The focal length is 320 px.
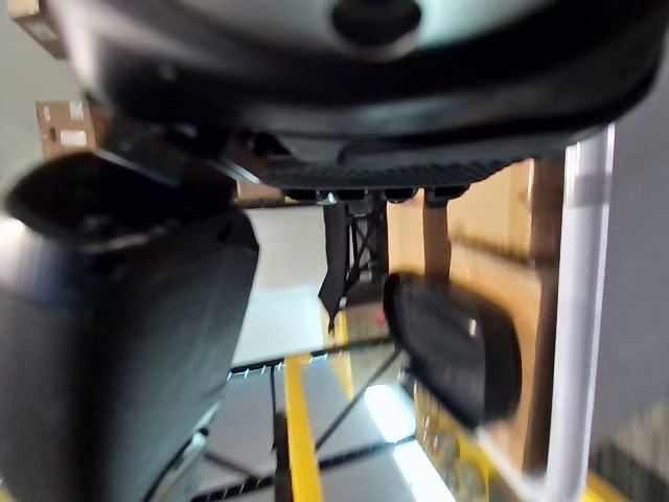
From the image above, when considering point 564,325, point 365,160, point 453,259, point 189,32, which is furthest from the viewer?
point 453,259

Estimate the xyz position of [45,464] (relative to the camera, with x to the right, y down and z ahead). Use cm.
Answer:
(-4.7, 3.3, 4.9)

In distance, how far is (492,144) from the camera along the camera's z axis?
5.8 cm

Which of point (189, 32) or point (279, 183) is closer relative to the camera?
point (189, 32)

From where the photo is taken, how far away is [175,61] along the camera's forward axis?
44 mm

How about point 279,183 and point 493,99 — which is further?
point 279,183

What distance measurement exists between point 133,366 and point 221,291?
1.8 centimetres

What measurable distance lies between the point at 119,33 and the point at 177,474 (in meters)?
0.082

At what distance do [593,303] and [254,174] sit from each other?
0.292 m

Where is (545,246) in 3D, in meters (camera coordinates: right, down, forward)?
(0.184, -0.009, 0.287)

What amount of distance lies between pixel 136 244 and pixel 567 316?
324 mm

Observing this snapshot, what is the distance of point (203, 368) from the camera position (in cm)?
6.3

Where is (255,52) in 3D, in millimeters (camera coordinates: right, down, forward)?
(-12, -28, 44)

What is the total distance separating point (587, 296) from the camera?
0.255 m

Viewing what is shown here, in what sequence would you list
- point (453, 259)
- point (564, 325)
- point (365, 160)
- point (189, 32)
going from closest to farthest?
point (189, 32) < point (365, 160) < point (564, 325) < point (453, 259)

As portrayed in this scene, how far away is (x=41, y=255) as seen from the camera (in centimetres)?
4.0

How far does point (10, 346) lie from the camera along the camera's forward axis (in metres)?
0.043

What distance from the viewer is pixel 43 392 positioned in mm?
45

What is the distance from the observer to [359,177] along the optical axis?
7.2cm

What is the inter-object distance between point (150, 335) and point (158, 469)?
0.105ft

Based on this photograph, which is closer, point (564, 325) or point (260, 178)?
point (260, 178)

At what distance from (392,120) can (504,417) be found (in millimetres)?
424

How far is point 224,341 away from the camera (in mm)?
65
